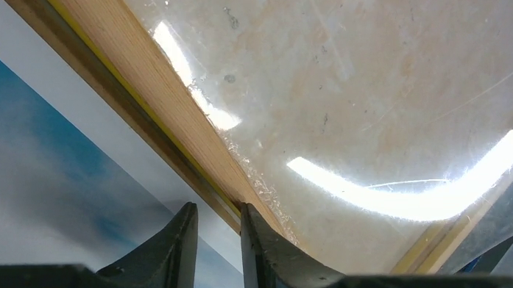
- Distance from the jaw tips to the glossy sheet seen at (357, 88) along the approach axis in inches? Round it. Number only.
= 3
- Is the gripper lined up with the glossy sheet seen at (357, 88) to within 1.4 in?
= no
